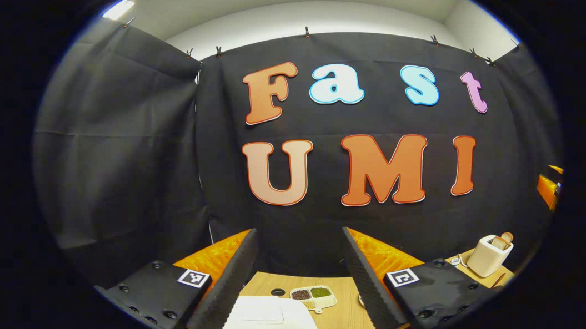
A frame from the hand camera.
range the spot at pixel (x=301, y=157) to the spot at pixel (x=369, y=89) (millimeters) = 455
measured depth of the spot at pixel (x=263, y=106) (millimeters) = 800
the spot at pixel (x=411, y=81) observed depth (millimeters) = 592
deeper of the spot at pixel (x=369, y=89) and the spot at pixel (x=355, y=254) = spot at pixel (x=369, y=89)
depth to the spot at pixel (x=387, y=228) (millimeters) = 599
